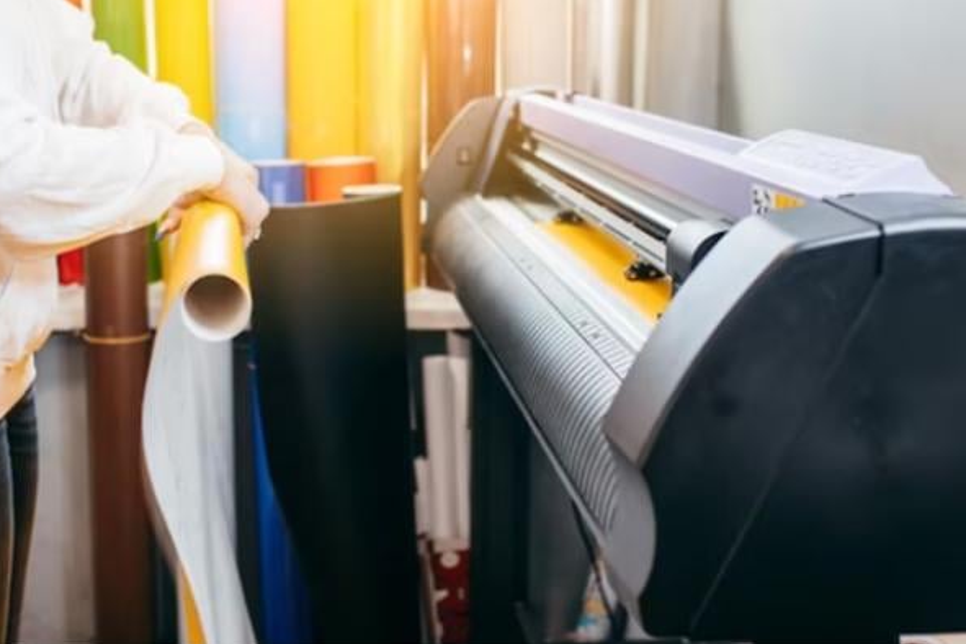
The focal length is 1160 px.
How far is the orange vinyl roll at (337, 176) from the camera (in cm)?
236.9
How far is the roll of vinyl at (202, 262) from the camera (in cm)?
98.4
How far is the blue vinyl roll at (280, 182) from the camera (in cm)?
234.6
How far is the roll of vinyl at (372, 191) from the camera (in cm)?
220.1
